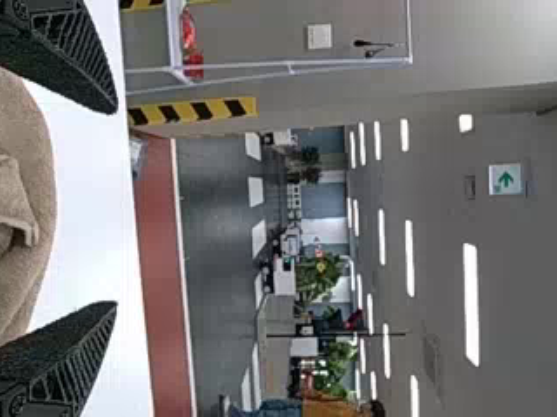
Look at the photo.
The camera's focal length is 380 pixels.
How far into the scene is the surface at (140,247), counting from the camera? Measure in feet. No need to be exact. 8
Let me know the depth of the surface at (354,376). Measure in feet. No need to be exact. 36
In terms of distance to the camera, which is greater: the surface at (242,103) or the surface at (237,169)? surface at (237,169)
